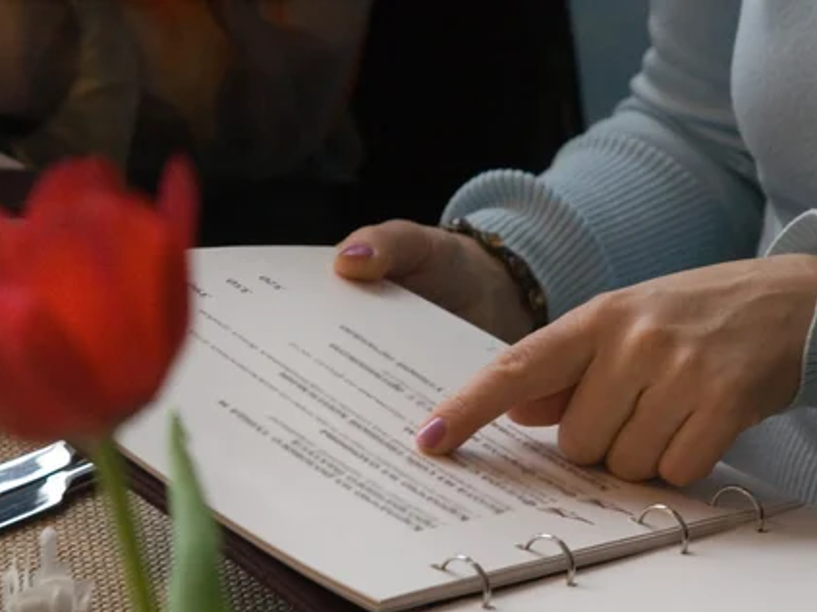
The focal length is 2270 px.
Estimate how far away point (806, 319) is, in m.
0.798
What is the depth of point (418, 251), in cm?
89.2
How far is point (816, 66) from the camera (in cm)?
93.0
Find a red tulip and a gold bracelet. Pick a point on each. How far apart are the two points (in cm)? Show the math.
Red tulip: pixel (60, 300), depth ≈ 41.7 cm
Gold bracelet: pixel (510, 265), depth ≈ 95.3 cm
Difference in the image plane ≈ 11.0 cm
Depth difference = 95.3 - 41.7 = 53.6 cm
Total distance = √(difference in the image plane² + depth difference²) = √(11.0² + 53.6²) = 54.7 cm
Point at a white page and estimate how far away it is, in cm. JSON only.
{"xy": [346, 439], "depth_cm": 73.0}
